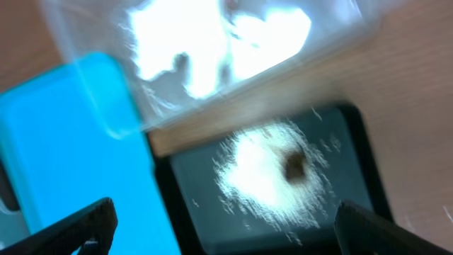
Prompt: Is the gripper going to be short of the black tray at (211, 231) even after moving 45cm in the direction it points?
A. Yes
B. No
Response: B. No

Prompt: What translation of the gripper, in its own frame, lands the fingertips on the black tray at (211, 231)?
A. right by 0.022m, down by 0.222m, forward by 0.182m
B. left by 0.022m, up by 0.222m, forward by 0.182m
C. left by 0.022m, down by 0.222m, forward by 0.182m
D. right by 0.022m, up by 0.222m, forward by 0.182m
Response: C. left by 0.022m, down by 0.222m, forward by 0.182m

